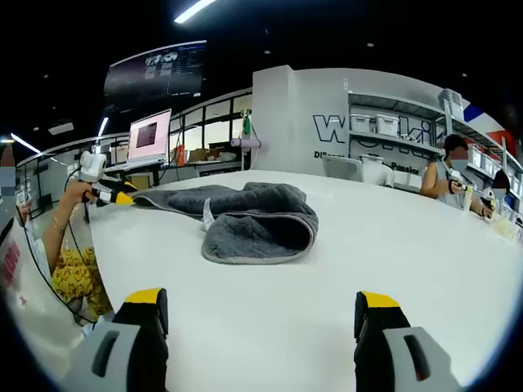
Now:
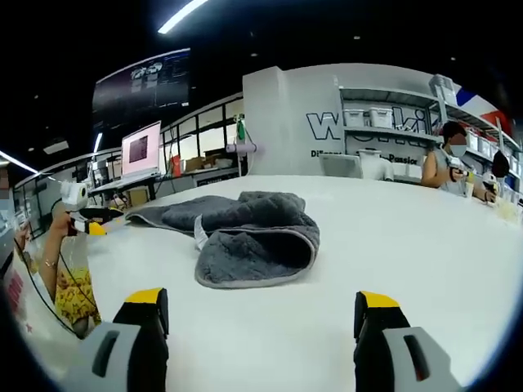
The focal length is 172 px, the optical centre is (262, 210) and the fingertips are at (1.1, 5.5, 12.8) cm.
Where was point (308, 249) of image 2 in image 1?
[307, 233]
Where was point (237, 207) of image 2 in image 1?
[244, 193]
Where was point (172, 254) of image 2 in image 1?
[178, 234]
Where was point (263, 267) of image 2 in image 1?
[266, 247]
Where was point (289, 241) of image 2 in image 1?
[291, 225]
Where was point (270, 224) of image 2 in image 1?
[274, 210]
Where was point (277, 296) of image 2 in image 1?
[277, 275]
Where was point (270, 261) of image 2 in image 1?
[272, 242]
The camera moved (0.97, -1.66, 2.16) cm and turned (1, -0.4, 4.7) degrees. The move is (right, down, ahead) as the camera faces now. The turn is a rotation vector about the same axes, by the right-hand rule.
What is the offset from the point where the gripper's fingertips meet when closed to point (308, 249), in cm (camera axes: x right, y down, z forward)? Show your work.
Match in image 1: (307, 233)
Lens distortion: small
With the camera's turn undone = (307, 233) rotated by (-1, 0.4, -4.7) degrees = (310, 232)
Shift in y = 232 − 249 = -17 px
Pixels from centre = 232 − 210 = 22 px
Depth = (focal length × move down − pixels from centre × move ahead) ÷ shift = (172 × (-1.66) − 22 × 2.16) ÷ (-17) = (-285.52 − 47.52) ÷ (-17) = -333.04 ÷ (-17) = 19.6 cm
Right of the camera ≈ 5.5 cm
Down from the camera ≈ 4.7 cm
From the fingertips = (right, down, depth) − fingertips = (5.5, 4.7, 19.6) − (1.1, 5.5, 12.8) = (4.4, -0.8, 6.8) cm
Would closing now pinch that exact spot? no
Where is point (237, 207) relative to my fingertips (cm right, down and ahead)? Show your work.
Match in image 1: (244, 193)
Lens distortion: small
With the camera's turn undone = (244, 193) rotated by (-1, 0.4, -4.7) degrees = (244, 198)
Shift in y = 198 − 207 = -9 px, too small to triangulate
Depth ≈ 27.0 cm
Right of the camera = (x − centre x) × depth ÷ focal length = (237 − 262) × 27.0 ÷ 172 = -3.9 cm
Down from the camera = (y − centre y) × depth ÷ focal length = (207 − 210) × 27.0 ÷ 172 = -0.5 cm
From the fingertips = (right, down, depth) − fingertips = (-3.9, -0.5, 27.0) − (1.1, 5.5, 12.8) = (-5.0, -6.0, 14.2) cm
Would closing now pinch that exact spot? no
